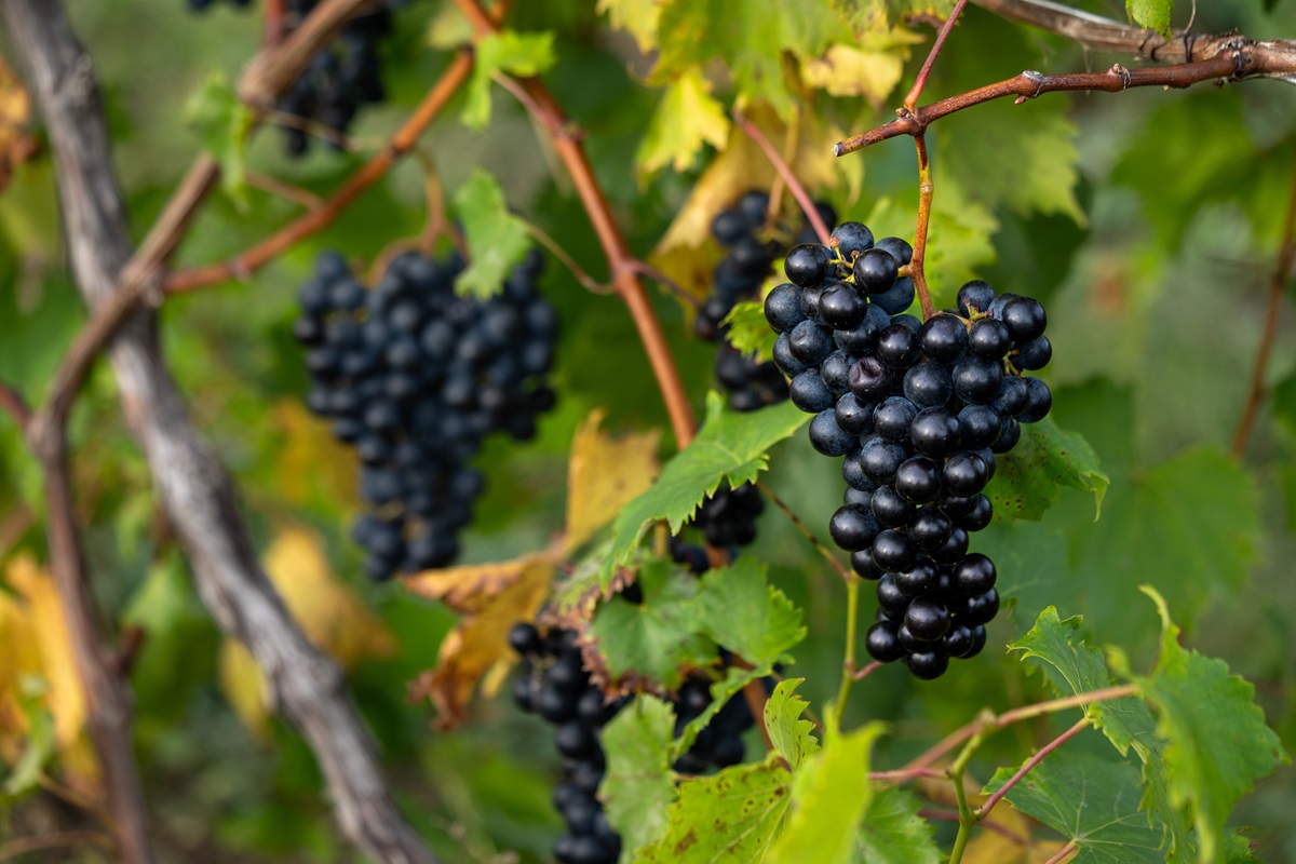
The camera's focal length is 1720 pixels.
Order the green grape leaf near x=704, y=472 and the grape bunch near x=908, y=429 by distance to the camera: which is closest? The grape bunch
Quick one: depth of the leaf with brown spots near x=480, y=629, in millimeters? Approx. 801 mm
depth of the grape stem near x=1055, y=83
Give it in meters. Approx. 0.584 m
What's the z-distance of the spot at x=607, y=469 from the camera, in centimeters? Approx. 82.3 cm
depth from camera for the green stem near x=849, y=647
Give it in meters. Approx. 0.664 m
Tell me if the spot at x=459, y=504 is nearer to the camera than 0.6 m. No
